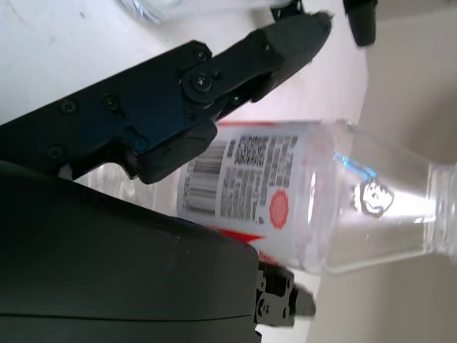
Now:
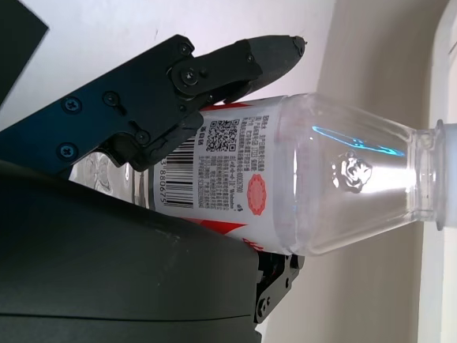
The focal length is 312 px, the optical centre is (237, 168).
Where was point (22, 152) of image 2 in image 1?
on the gripper
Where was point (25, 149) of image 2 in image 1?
on the gripper
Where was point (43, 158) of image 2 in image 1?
on the gripper
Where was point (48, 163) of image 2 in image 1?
on the gripper
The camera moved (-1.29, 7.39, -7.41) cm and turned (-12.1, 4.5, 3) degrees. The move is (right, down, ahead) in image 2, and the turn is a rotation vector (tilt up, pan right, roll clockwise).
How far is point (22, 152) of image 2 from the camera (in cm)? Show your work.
Match in image 1: it moves with the camera, so can't triangulate
Estimated depth ≈ 6.4 cm
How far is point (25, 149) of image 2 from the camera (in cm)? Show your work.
Match in image 1: it moves with the camera, so can't triangulate
Estimated depth ≈ 6.5 cm
